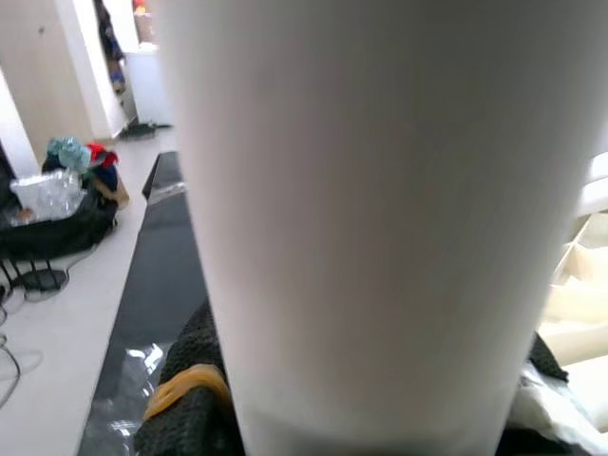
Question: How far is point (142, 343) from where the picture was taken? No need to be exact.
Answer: 32 centimeters

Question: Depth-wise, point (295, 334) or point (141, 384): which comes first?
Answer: Point (295, 334)

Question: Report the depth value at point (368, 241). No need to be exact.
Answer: 6 centimeters

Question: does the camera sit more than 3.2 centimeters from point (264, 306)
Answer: Yes

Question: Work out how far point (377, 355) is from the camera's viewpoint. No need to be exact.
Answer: 7 centimeters

